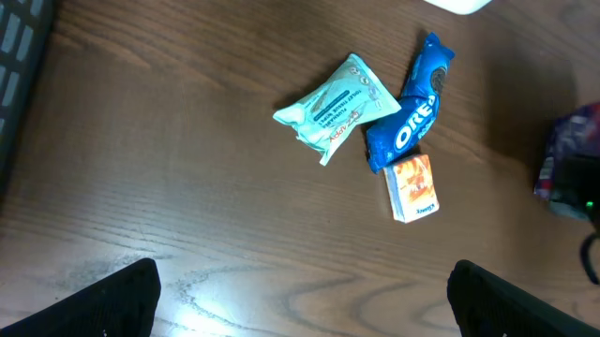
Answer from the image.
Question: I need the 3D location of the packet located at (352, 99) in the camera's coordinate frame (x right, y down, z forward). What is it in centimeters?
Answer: (5.3, -7.3, 32.0)

